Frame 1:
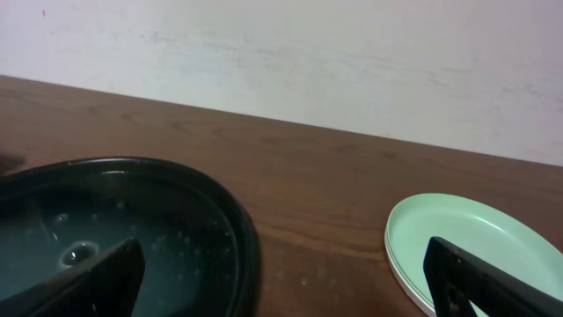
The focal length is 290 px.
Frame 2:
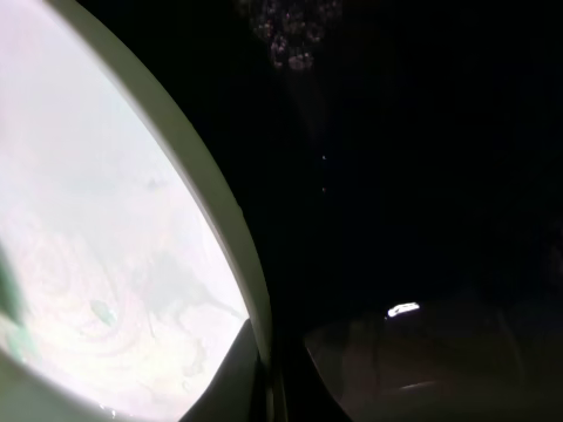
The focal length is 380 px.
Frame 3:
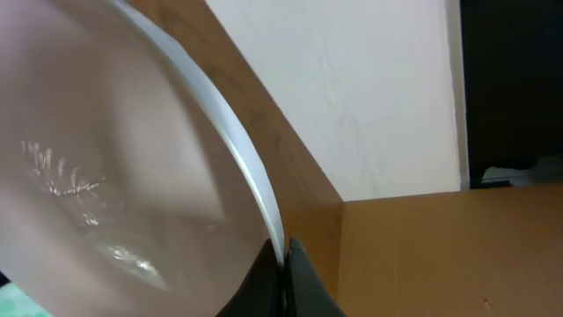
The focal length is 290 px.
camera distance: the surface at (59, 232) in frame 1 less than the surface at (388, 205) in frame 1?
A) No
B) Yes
B)

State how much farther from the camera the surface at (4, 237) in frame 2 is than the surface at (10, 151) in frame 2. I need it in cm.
2.1 centimetres

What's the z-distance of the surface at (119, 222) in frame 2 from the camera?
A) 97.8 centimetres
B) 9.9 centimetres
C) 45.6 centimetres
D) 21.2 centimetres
B)

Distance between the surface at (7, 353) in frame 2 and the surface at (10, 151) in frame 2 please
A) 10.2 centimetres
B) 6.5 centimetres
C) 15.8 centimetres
A)

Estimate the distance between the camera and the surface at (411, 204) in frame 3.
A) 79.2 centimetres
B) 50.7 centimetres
A)

